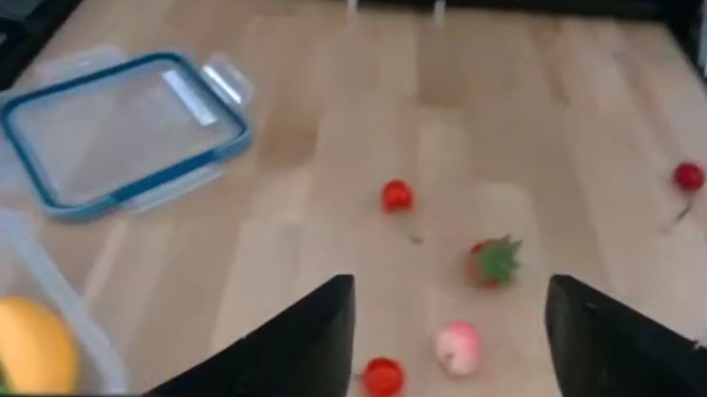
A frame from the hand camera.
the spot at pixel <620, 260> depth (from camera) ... 39.2 centimeters
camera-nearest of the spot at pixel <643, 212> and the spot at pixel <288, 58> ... the spot at pixel <643, 212>
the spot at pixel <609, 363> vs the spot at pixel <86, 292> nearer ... the spot at pixel <609, 363>
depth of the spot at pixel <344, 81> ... 54.1 centimeters
